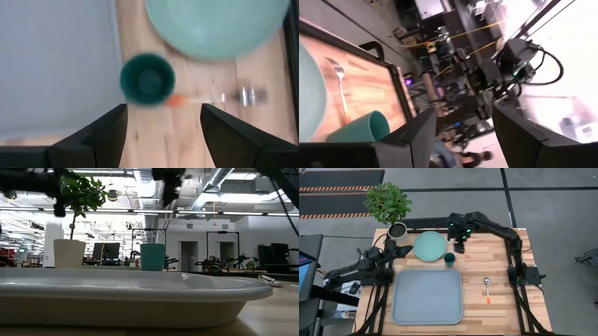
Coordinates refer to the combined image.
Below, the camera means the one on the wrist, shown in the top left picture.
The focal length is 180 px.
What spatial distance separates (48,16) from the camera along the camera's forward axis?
0.36m

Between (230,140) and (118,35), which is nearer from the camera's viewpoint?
(230,140)

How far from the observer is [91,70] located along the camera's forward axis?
35.6cm

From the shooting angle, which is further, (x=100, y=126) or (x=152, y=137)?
(x=152, y=137)

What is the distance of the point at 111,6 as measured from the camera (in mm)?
346

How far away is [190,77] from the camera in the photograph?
347 mm

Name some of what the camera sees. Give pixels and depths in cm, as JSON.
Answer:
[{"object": "fork", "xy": [218, 97], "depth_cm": 34.6}, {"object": "cup", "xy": [148, 80], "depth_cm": 33.6}]

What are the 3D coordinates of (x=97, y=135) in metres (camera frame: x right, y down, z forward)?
(-0.020, 0.019, 0.067)

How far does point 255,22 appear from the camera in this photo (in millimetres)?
334

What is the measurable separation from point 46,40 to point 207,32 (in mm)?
323

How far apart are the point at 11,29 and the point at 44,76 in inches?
4.82

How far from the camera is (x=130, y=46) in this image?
1.155 feet

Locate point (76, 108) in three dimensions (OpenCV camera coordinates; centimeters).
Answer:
(-14.8, 5.1, 35.9)

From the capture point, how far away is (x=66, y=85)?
358mm

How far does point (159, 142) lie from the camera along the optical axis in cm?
35.5

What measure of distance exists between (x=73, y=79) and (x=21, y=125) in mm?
142

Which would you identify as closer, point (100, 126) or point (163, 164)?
point (100, 126)

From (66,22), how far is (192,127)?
0.33m
